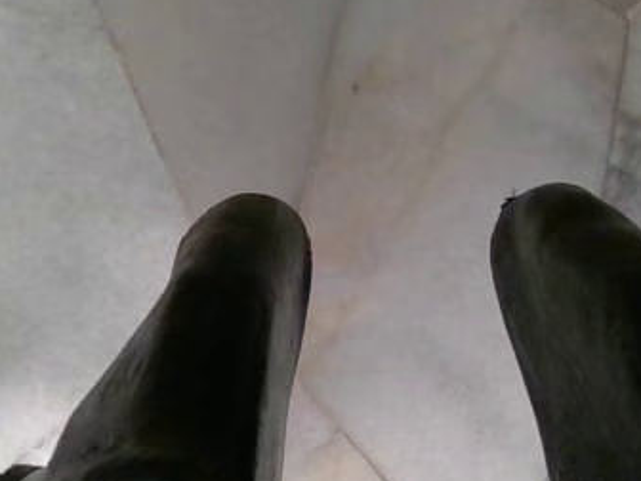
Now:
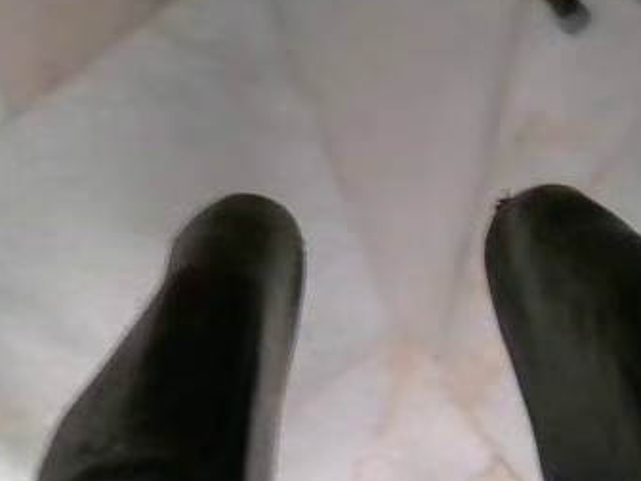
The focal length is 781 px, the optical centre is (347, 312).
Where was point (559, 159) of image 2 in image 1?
[403, 108]
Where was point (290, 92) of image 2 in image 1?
[99, 44]
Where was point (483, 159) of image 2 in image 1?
[313, 109]
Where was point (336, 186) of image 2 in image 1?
[151, 142]
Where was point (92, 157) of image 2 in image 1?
out of view
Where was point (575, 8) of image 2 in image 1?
out of view
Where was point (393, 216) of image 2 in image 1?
[214, 173]
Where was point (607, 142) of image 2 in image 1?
[456, 87]
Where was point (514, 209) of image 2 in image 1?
on the gripper
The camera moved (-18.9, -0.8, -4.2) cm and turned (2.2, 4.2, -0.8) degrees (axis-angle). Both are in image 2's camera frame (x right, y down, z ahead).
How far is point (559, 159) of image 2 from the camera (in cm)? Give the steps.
In image 1: (403, 108)
Lens distortion: small
Corrected for the turn = (403, 108) rotated by (-2.2, -4.2, 0.8) degrees = (348, 141)
Shift in x = 348 − 559 = -211 px
Pixels from centre = 348 − 347 = 1 px
Depth = (focal length × move right − pixels from centre × move ahead) ÷ shift = (781 × (-18.9) − 1 × (-4.2)) ÷ (-211) = (-14760.9 − (-4.2)) ÷ (-211) = -14756.7 ÷ (-211) = 69.9 cm
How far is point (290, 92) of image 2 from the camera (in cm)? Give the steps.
In image 1: (99, 44)
Lens distortion: small
Corrected for the turn = (99, 44) rotated by (-2.2, -4.2, 0.8) degrees = (42, 67)
Shift in x = 42 − 290 = -248 px
Pixels from centre = 42 − 347 = -305 px
Depth = (focal length × move right − pixels from centre × move ahead) ÷ shift = (781 × (-18.9) − (-305) × (-4.2)) ÷ (-248) = (-14760.9 − 1281) ÷ (-248) = -16041.9 ÷ (-248) = 64.7 cm
